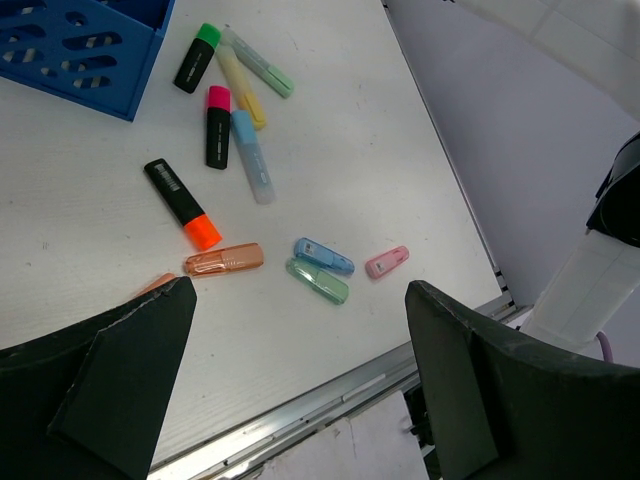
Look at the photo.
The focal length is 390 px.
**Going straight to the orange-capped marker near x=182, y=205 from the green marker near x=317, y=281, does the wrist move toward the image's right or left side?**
Left.

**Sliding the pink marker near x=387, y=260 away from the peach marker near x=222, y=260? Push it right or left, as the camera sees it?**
Right.

